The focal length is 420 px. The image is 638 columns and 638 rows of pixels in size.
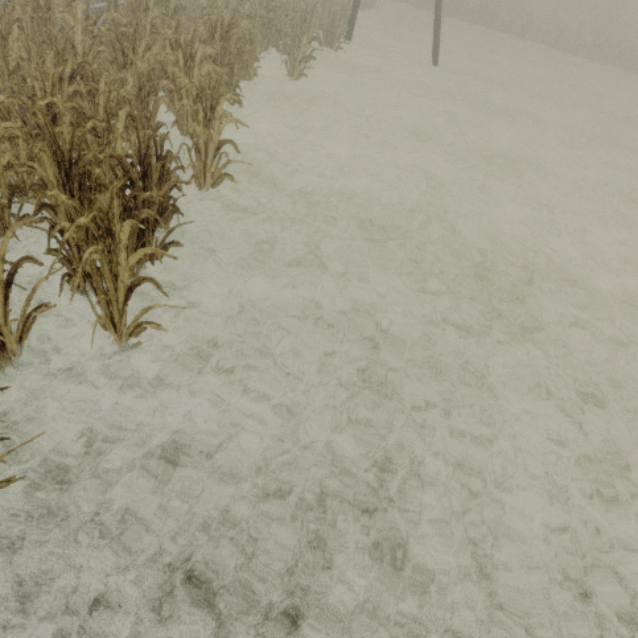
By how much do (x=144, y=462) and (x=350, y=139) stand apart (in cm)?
867

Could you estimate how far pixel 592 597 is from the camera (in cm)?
335

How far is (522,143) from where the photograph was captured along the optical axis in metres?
12.7

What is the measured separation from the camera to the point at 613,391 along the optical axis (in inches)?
206

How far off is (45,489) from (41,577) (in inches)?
23.2

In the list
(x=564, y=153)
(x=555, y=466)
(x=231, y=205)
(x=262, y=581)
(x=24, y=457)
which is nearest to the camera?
(x=262, y=581)

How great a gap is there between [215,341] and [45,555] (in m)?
2.22

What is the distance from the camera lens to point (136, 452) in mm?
3381

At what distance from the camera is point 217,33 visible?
8.73 m

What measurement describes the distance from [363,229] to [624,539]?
4.98 meters

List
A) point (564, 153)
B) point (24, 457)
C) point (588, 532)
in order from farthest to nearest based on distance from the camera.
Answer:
point (564, 153), point (588, 532), point (24, 457)

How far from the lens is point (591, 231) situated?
884 cm

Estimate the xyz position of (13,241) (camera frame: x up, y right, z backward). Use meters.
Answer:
(0.86, -3.34, -4.58)

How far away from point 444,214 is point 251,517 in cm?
650

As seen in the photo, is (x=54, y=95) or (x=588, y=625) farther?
(x=54, y=95)

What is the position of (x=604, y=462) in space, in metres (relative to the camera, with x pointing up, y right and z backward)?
(-1.47, 2.92, -4.38)

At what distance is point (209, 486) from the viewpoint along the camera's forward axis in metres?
3.31

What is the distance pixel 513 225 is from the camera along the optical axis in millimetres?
8248

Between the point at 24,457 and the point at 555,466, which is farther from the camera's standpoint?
the point at 555,466

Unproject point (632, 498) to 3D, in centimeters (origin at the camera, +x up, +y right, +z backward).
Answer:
(-172, 301, -413)

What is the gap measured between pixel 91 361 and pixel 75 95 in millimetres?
3723

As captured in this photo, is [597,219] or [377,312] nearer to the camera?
[377,312]

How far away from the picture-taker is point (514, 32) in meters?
33.4
